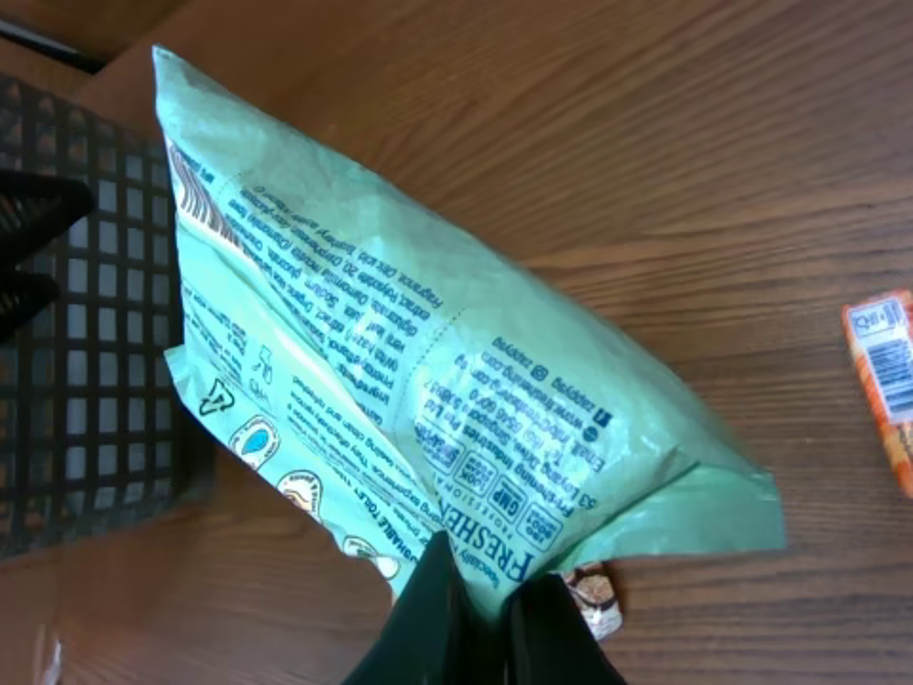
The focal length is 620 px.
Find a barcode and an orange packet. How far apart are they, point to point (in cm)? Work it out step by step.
Barcode: at (893, 362), depth: about 22.7 cm
Orange packet: at (889, 324), depth: about 22.8 cm
Difference across the image: about 1.4 cm
Depth difference = 22.8 - 22.7 = 0.1 cm
Total distance = sqrt(difference across the image^2 + depth difference^2) = sqrt(1.4^2 + 0.1^2) = 1.4 cm
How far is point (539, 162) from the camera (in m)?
0.39
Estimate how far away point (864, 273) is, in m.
0.28
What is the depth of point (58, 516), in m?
0.43
